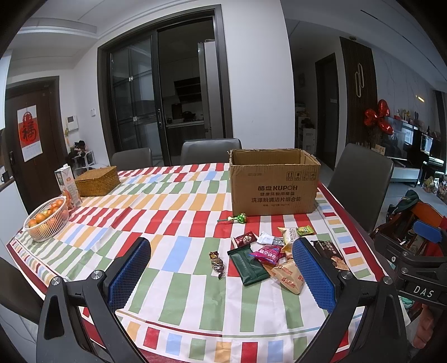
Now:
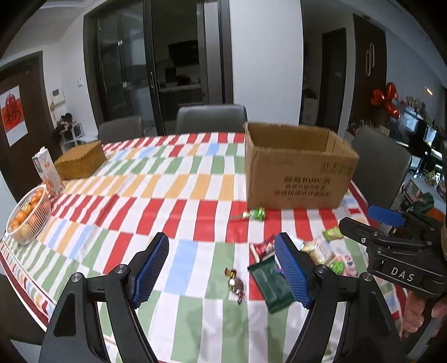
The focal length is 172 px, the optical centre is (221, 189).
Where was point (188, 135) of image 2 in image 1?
[191, 166]
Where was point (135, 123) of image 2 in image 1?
[144, 154]
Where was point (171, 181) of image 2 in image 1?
[175, 198]
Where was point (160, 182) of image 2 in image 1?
[165, 199]
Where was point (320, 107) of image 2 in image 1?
[318, 136]
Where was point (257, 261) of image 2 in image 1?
[235, 248]
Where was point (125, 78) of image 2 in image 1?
[135, 113]
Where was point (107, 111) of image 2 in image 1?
[118, 142]
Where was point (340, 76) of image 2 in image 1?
[334, 102]
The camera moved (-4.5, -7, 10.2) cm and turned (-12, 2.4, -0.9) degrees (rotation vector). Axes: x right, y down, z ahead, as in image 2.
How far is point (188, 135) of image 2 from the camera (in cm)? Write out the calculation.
In image 1: (191, 166)
Lens distortion: small
Corrected for the turn = (191, 166) rotated by (12, -2.4, 0.9) degrees = (182, 127)
Shift in y = 127 − 135 = -8 px, too small to triangulate
Depth by eye ≈ 73.9 cm
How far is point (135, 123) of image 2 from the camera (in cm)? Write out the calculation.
In image 1: (144, 154)
Lens distortion: too large to triangulate
Depth by eye ≈ 79.5 cm
